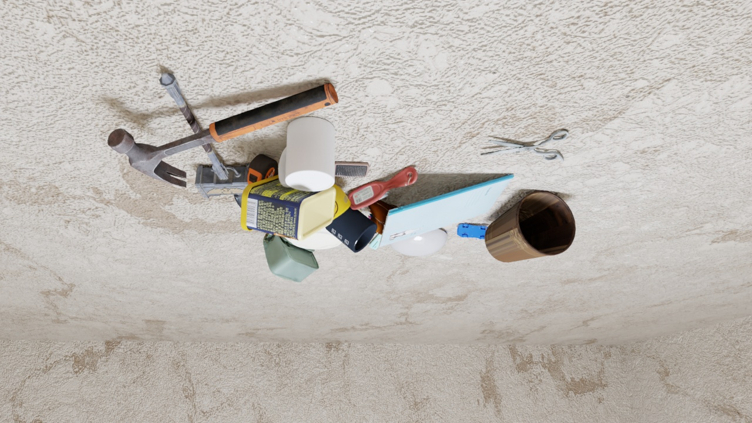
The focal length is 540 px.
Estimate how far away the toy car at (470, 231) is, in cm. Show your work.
Opposite edges: (457, 229), (485, 232)
Real size ≈ 6.8 cm
Size in the image = sqrt((485 - 457)^2 + (232 - 229)^2) = 28 px
Distance from the camera = focal length * real size / size in the image = 540 * 6.8 / 28 = 131.1 cm
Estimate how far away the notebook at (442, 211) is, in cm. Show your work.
Opposite edges: (370, 246), (513, 175)
Real size ≈ 31.4 cm
Size in the image = sqrt((513 - 370)^2 + (246 - 175)^2) = 160 px
Distance from the camera = focal length * real size / size in the image = 540 * 31.4 / 160 = 106.0 cm
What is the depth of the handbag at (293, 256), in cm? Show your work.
Opposite edges: (263, 242), (318, 268)
Real size ≈ 14.3 cm
Size in the image = sqrt((318 - 263)^2 + (268 - 242)^2) = 61 px
Distance from the camera = focal length * real size / size in the image = 540 * 14.3 / 61 = 126.6 cm
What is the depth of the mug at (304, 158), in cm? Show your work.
Opposite edges: (307, 116), (307, 191)
Real size ≈ 11.6 cm
Size in the image = 191 - 116 = 75 px
Distance from the camera = focal length * real size / size in the image = 540 * 11.6 / 75 = 83.5 cm
